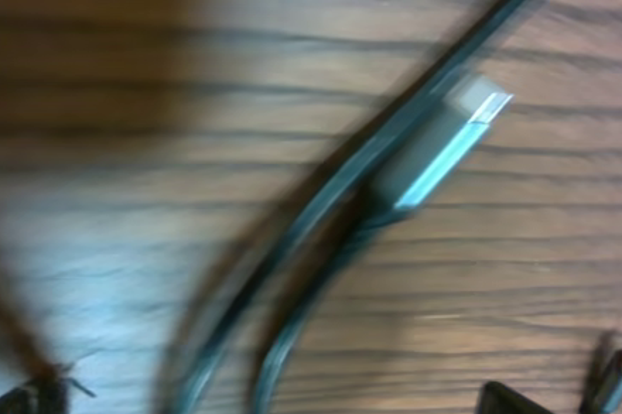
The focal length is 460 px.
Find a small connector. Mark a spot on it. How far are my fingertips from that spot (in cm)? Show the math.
Where the fingertips would meet: at (273, 403), depth ≈ 9.5 cm
Small connector: at (430, 154), depth ≈ 8.8 cm
Ahead = object depth - fingertip depth = 8.8 - 9.5 = -0.7 cm
Right of the fingertips ≈ 3.0 cm
Down from the fingertips ≈ -5.0 cm
Straight-line distance = √(ahead² + right² + down²) = √((-0.7)² + 3.0² + (-5.0)²) = 5.9 cm
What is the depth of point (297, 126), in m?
0.085
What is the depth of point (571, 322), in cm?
14.2
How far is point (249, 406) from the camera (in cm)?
11.8
